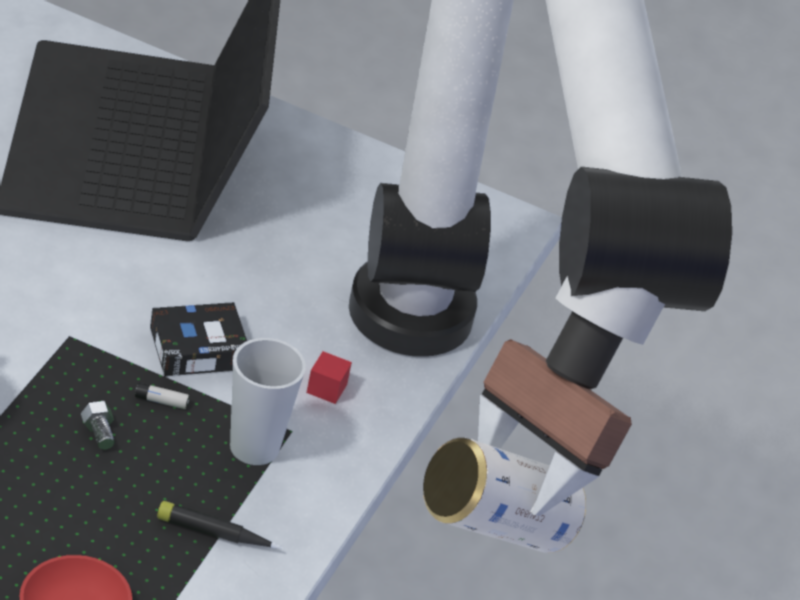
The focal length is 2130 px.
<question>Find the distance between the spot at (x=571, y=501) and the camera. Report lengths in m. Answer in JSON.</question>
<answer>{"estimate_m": 1.65}</answer>
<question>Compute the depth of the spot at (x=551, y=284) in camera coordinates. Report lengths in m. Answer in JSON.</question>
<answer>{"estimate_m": 3.54}</answer>
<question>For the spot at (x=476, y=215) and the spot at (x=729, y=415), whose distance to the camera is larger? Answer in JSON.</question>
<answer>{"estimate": "spot at (x=729, y=415)"}</answer>
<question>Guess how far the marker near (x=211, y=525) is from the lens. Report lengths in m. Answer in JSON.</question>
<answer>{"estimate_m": 1.93}</answer>
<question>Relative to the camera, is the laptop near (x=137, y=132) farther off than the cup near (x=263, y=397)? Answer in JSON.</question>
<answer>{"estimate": true}</answer>
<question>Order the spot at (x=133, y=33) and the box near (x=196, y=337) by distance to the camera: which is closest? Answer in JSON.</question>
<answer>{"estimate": "box near (x=196, y=337)"}</answer>
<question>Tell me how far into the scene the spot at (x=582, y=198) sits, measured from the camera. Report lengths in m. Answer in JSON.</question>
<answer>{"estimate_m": 1.59}</answer>
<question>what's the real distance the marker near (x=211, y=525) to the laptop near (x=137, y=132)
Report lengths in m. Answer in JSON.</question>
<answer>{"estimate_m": 0.58}</answer>
